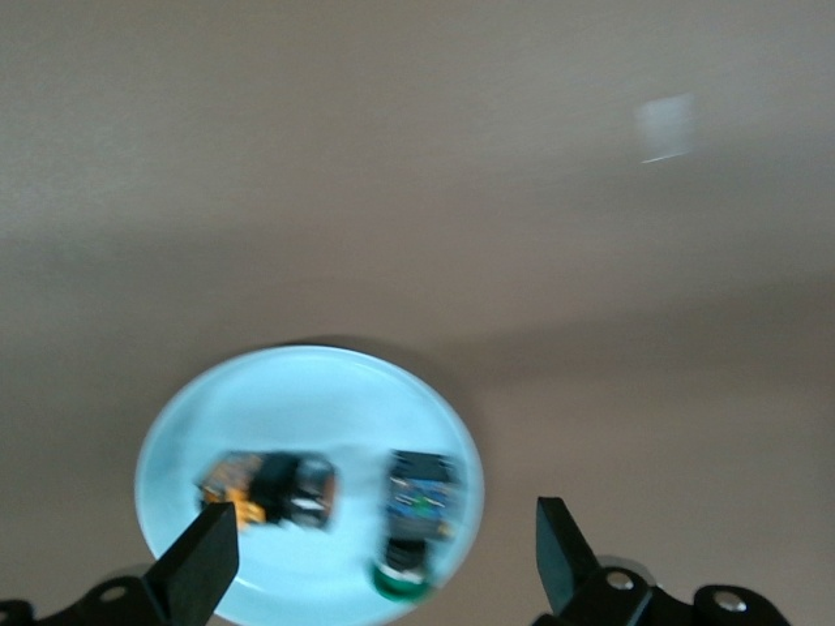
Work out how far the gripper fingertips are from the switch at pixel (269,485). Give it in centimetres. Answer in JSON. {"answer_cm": 11.4}
